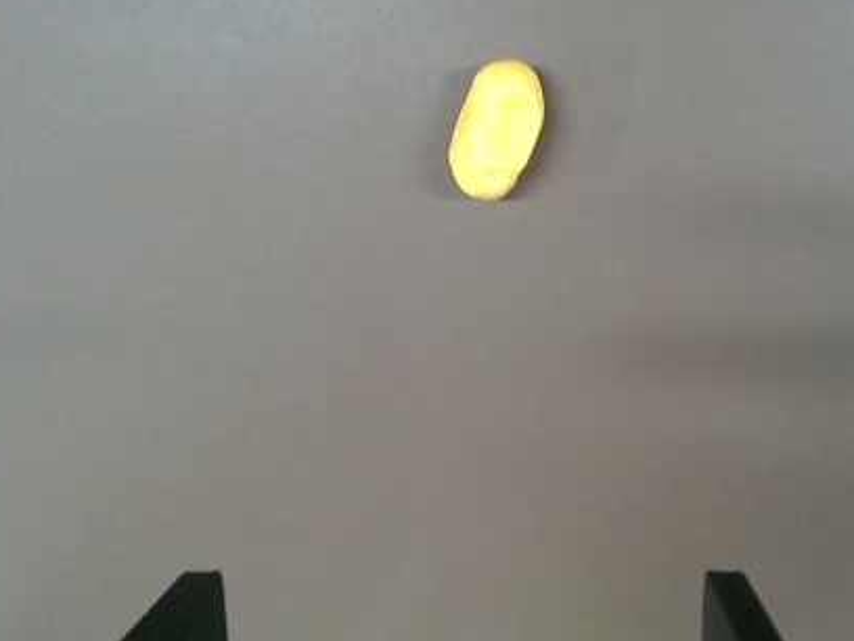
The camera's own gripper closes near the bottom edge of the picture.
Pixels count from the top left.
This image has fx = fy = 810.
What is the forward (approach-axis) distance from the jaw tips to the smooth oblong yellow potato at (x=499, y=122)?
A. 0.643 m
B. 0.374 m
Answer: B
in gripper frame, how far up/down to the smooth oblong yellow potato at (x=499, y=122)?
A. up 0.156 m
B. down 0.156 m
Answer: A
